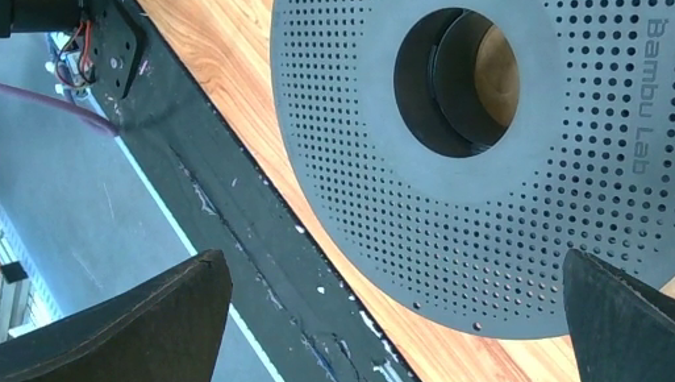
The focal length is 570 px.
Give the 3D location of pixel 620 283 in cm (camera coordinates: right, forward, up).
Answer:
(5.6, 10.7, -1.8)

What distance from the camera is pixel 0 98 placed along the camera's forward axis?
0.729m

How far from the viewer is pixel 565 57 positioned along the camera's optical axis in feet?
0.564

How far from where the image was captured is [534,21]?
0.579ft

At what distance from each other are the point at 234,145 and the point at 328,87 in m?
0.186

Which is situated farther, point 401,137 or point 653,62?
point 401,137

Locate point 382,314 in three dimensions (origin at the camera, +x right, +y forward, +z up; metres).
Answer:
(0.029, 0.355, -0.078)

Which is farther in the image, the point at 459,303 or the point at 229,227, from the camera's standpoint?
the point at 229,227

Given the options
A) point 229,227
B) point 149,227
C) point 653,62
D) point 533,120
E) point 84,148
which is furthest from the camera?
point 84,148

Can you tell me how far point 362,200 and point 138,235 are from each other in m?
0.366

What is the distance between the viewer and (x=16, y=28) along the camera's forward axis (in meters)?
0.470

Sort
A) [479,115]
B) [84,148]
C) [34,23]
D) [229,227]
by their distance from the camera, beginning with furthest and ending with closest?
[84,148] → [34,23] → [229,227] → [479,115]

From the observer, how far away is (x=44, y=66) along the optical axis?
61.4 cm

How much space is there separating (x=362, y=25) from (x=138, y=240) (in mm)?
402

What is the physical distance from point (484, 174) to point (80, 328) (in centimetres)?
14.5

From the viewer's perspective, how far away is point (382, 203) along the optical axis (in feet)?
0.789

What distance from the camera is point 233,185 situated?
429mm

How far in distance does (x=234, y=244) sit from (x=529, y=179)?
0.963ft

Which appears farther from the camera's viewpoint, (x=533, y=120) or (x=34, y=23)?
(x=34, y=23)

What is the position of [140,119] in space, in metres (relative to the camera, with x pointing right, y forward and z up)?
(-0.166, 0.499, 0.061)

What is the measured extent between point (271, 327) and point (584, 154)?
12.30 inches

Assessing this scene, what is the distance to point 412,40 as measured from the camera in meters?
0.218

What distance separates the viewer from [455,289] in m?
0.223
